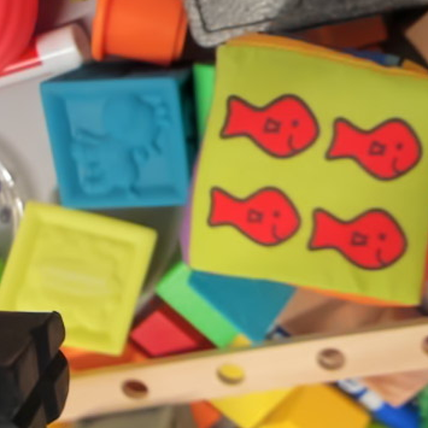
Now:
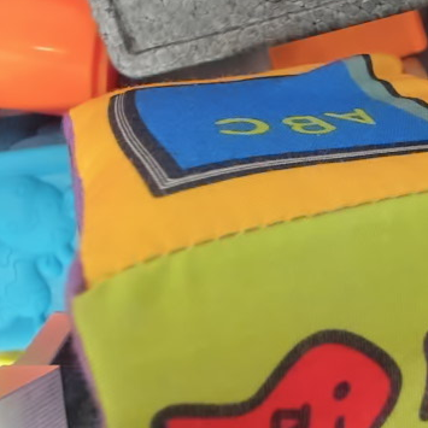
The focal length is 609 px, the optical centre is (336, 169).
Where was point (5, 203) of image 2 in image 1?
[118, 112]
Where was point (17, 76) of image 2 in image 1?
[130, 35]
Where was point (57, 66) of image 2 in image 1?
[155, 31]
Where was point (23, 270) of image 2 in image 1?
[124, 156]
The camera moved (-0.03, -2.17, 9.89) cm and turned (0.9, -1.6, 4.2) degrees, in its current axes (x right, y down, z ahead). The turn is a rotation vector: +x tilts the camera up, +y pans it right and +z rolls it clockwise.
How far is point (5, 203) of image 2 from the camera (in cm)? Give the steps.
Match in image 1: (118, 112)
Lens distortion: small
With the camera's turn undone = (118, 112) rotated by (-0.9, 1.6, -4.2) degrees = (134, 137)
Shift in x = 134 − 5 = 129 px
Pixels from centre = 134 − 336 = -202 px
Depth = (focal length × move right − pixels from centre × move ahead) ÷ shift = (609 × (-0.03) − (-202) × 9.89) ÷ 129 = (-18.27 − (-1997.78)) ÷ 129 = 1979.51 ÷ 129 = 15.3 cm
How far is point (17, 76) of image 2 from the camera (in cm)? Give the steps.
Match in image 1: (130, 35)
Lens distortion: small
With the camera's turn undone = (130, 35) rotated by (-0.9, 1.6, -4.2) degrees = (141, 61)
Shift in x = 141 − 17 = 124 px
Pixels from centre = 141 − 336 = -195 px
Depth = (focal length × move right − pixels from centre × move ahead) ÷ shift = (609 × (-0.03) − (-195) × 9.89) ÷ 124 = (-18.27 − (-1928.55)) ÷ 124 = 1910.28 ÷ 124 = 15.4 cm
